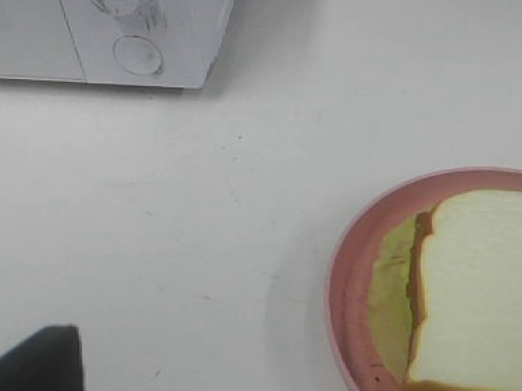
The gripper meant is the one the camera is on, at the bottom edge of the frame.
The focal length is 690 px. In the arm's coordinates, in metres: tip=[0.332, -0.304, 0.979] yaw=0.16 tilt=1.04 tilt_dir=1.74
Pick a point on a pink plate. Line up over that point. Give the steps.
Pink plate: pixel (353, 291)
Spot straight below the gripper: below the image
Offset right in the image ≈ 0.029 m
Offset up in the image ≈ 0.160 m
Image right, in the arm's axes = (cos(yaw), sin(yaw)) = (cos(0.16), sin(0.16)) = (0.987, 0.159)
Image up, in the arm's axes = (-sin(yaw), cos(yaw)) = (-0.159, 0.987)
Move = offset right * image right + offset up * image up = 0.029 * (0.987, 0.159) + 0.160 * (-0.159, 0.987) = (0.003, 0.163) m
Goal = tip + move = (0.332, -0.304) + (0.003, 0.163) = (0.335, -0.141) m
Length of the move = sqrt(0.003^2 + 0.163^2) = 0.163 m
Lined up already (within 0.02 m)? 0.163 >= 0.02, so no
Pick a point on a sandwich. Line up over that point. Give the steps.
Sandwich: pixel (499, 297)
Spot straight below the gripper: below the image
Offset right in the image ≈ 0.103 m
Offset up in the image ≈ 0.133 m
Image right, in the arm's axes = (cos(yaw), sin(yaw)) = (cos(0.16), sin(0.16)) = (0.987, 0.159)
Image up, in the arm's axes = (-sin(yaw), cos(yaw)) = (-0.159, 0.987)
Move = offset right * image right + offset up * image up = 0.103 * (0.987, 0.159) + 0.133 * (-0.159, 0.987) = (0.081, 0.148) m
Goal = tip + move = (0.332, -0.304) + (0.081, 0.148) = (0.413, -0.156) m
Length of the move = sqrt(0.081^2 + 0.148^2) = 0.169 m
Lined up already (within 0.02 m)? 0.169 >= 0.02, so no
